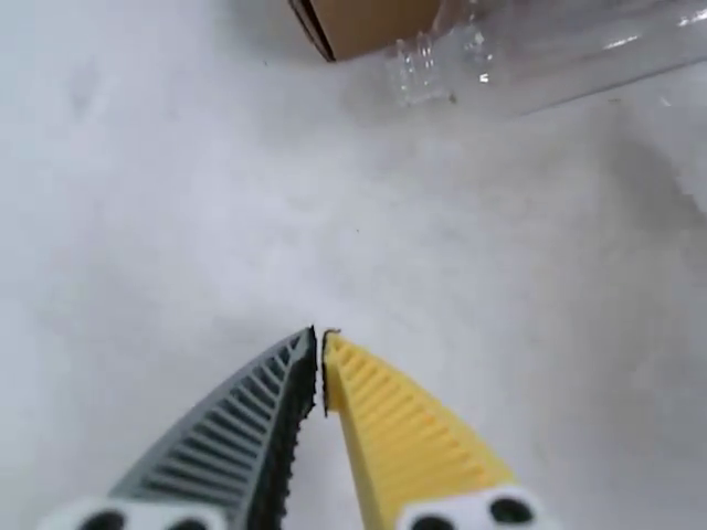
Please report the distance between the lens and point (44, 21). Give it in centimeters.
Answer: Roughly 22.0 cm.
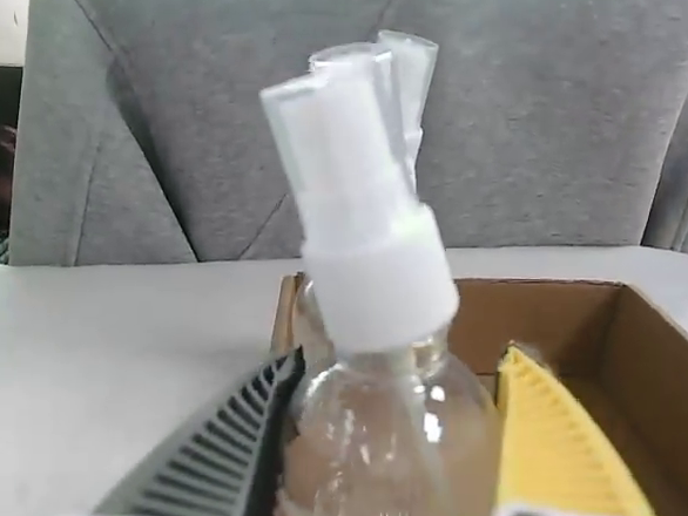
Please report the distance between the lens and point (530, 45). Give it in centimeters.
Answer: Roughly 29.2 cm.
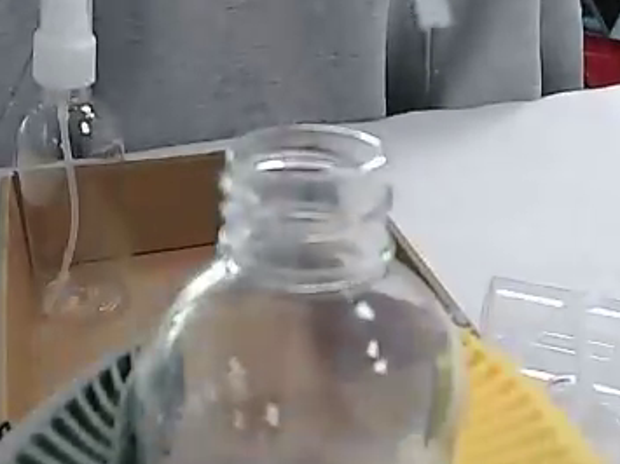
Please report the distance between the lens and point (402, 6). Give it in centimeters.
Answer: Roughly 49.6 cm.
